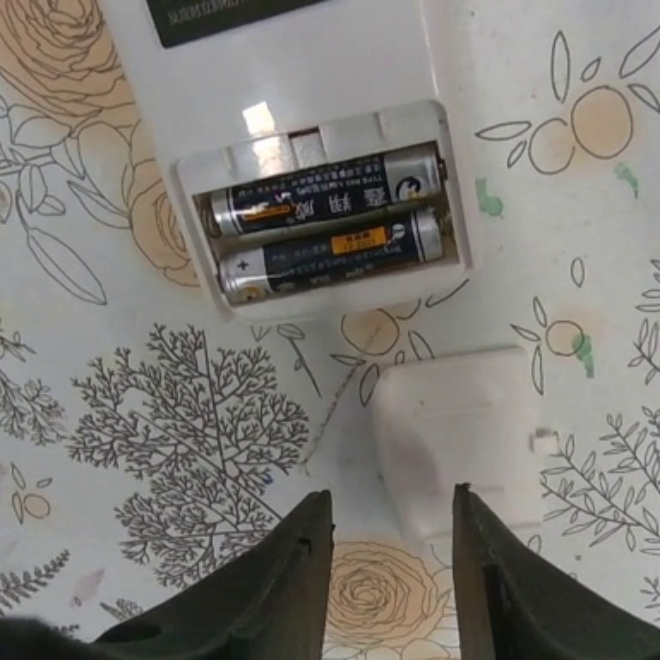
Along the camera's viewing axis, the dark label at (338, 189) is 120 mm out.
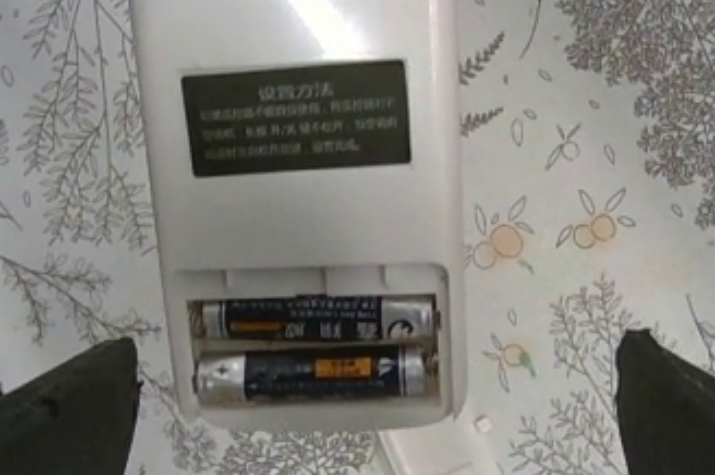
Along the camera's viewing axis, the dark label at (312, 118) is 140 mm out.
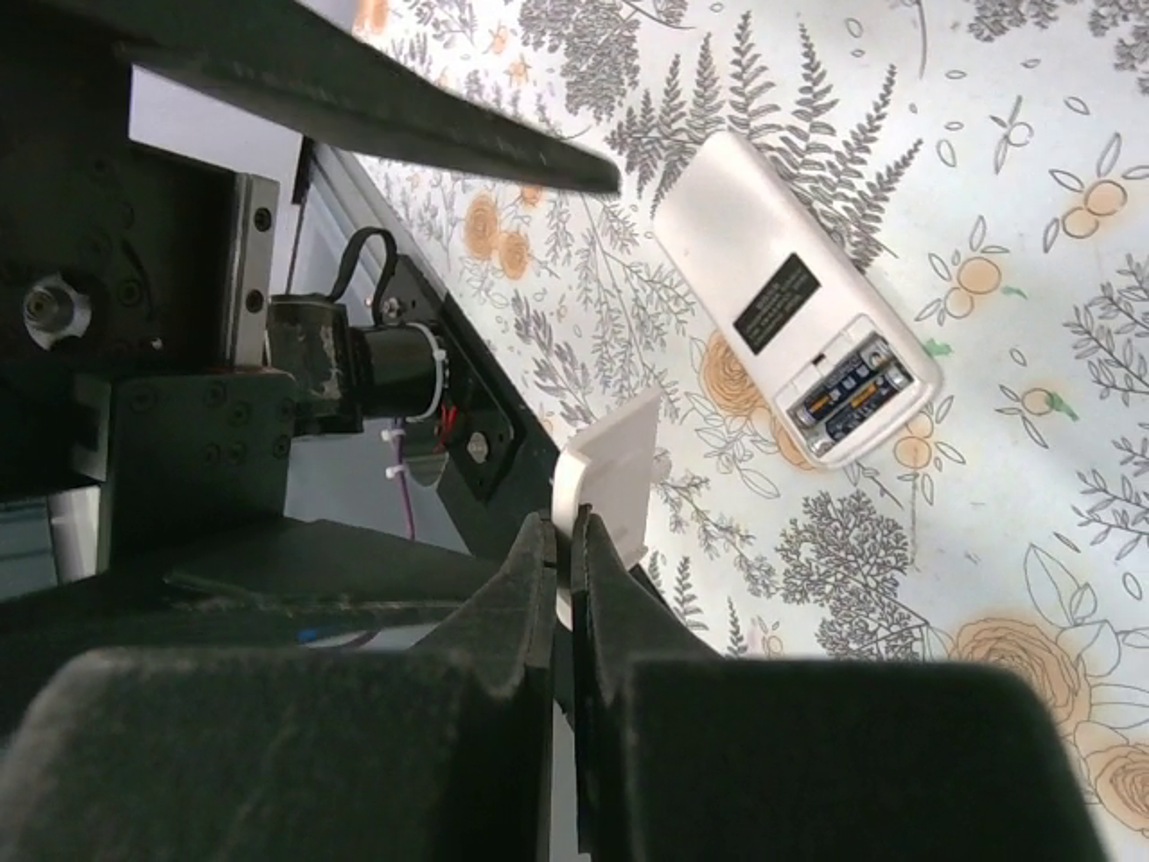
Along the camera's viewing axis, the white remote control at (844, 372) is 244 mm out.
